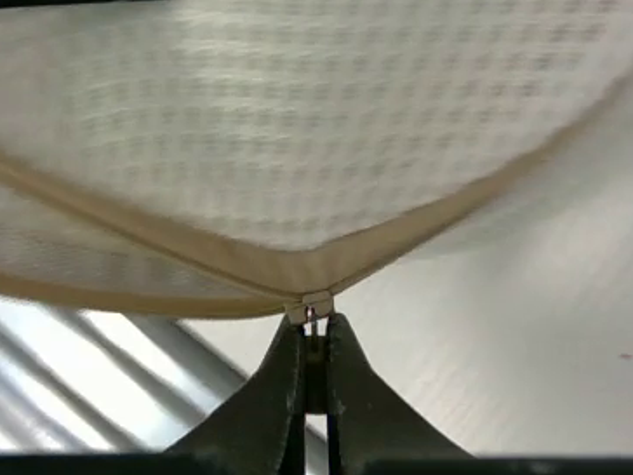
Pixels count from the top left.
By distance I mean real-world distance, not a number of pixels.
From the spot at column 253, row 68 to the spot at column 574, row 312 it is 148mm.
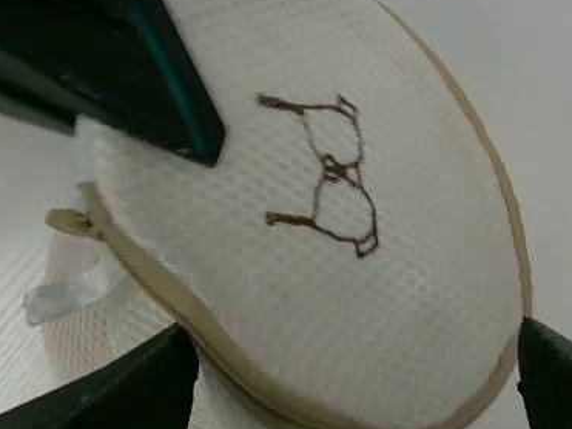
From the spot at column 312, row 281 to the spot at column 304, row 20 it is 81mm.
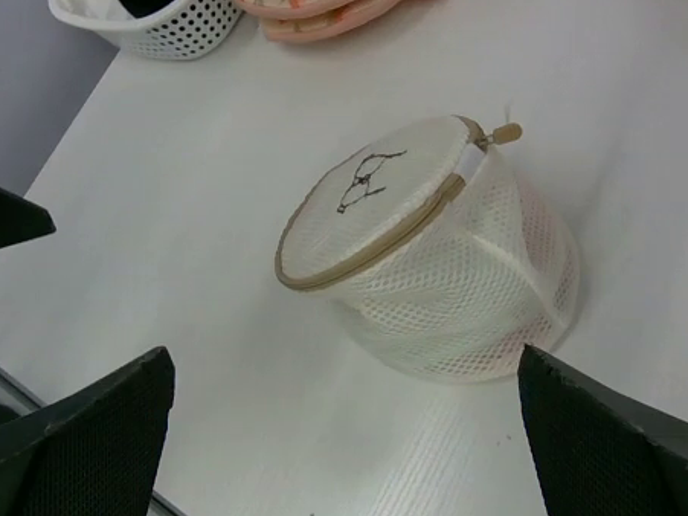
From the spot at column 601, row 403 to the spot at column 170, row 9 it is 596mm.
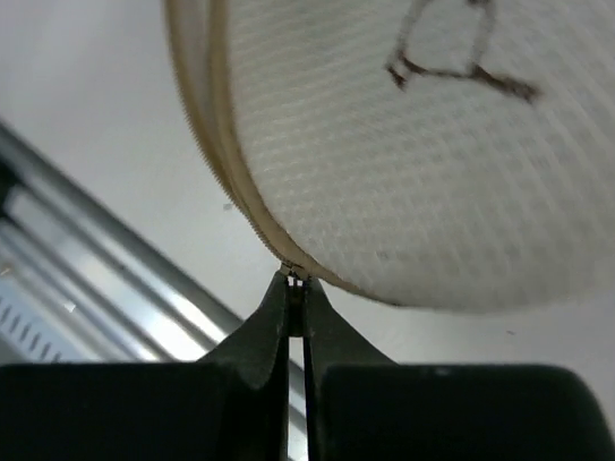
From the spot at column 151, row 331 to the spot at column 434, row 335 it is 182mm.
